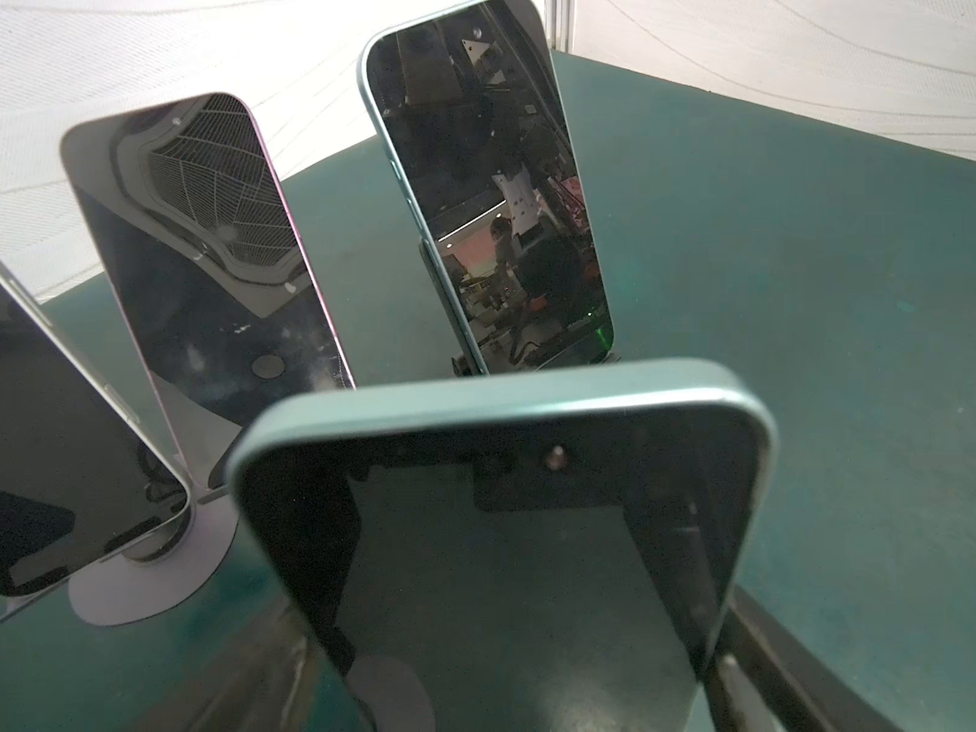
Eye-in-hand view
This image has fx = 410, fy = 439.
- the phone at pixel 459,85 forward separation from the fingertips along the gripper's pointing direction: 97 mm
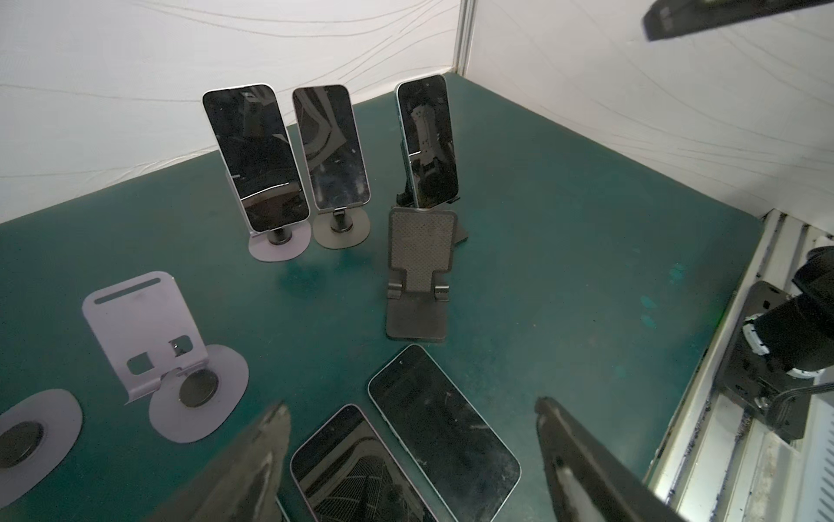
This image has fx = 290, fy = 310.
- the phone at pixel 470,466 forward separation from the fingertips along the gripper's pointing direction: 90 mm
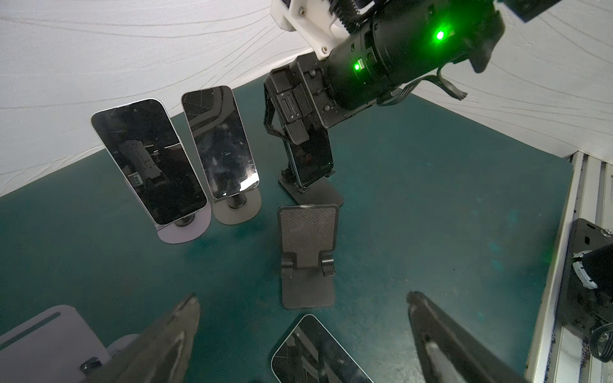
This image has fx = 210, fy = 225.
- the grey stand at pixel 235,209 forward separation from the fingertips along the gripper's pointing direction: 250 mm
